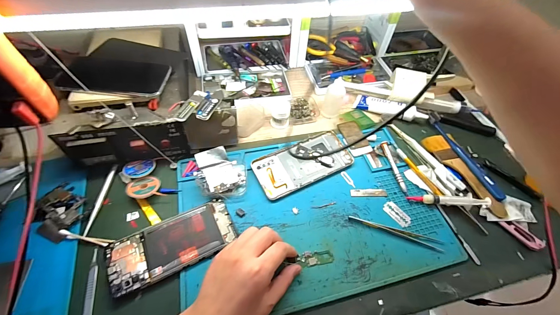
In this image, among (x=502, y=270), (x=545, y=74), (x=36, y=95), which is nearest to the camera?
(x=545, y=74)

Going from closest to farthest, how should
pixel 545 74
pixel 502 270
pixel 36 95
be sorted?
pixel 545 74, pixel 36 95, pixel 502 270

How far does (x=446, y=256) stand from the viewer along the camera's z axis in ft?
1.150

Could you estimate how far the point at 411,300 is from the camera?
0.321 m

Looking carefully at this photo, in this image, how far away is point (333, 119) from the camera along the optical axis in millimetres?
495

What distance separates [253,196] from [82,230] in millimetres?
233

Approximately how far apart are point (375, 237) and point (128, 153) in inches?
15.14

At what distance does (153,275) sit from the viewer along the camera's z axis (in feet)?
1.026

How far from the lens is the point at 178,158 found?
42.0 centimetres

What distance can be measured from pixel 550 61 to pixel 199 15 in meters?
0.483

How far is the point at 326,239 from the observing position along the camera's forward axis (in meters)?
0.358

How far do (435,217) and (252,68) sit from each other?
439 mm

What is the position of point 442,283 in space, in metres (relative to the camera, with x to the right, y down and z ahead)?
(0.211, 0.164, 0.333)

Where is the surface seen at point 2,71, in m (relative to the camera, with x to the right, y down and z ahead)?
(-0.244, -0.076, 0.226)

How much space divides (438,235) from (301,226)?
0.197 metres

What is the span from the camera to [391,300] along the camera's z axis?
319mm

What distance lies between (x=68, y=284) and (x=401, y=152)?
50.9 cm

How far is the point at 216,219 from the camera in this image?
36.1 centimetres

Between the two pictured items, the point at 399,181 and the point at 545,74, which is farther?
the point at 399,181

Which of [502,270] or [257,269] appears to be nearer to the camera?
[257,269]

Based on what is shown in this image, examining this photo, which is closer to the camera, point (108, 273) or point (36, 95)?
point (36, 95)

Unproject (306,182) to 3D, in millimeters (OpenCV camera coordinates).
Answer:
(42, 40, 409)

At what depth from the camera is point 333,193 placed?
1.315 feet
